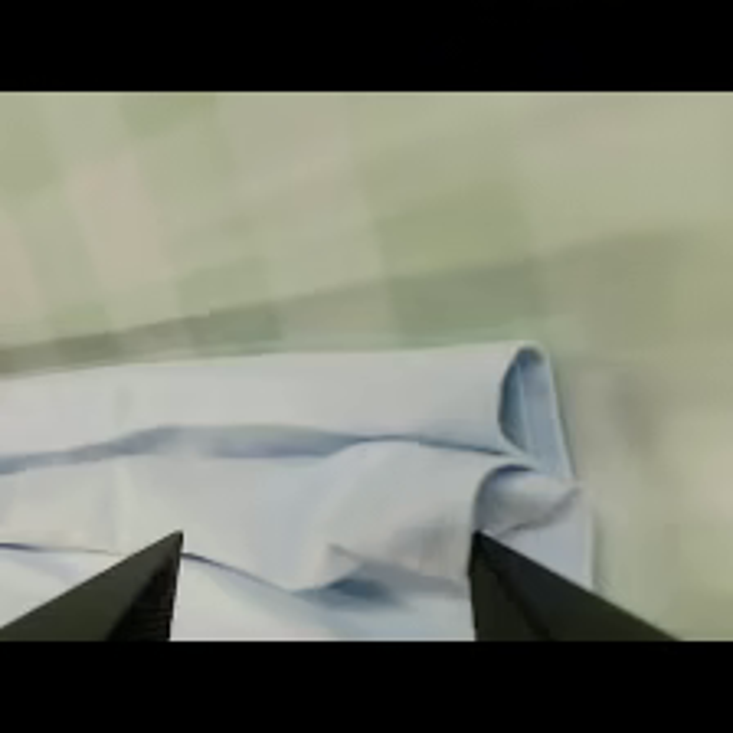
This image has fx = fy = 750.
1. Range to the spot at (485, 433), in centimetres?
19.1
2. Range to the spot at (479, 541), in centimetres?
18.9
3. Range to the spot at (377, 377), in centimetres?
20.9
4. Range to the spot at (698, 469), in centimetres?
17.0
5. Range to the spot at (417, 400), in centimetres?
20.1
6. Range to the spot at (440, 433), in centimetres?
19.9
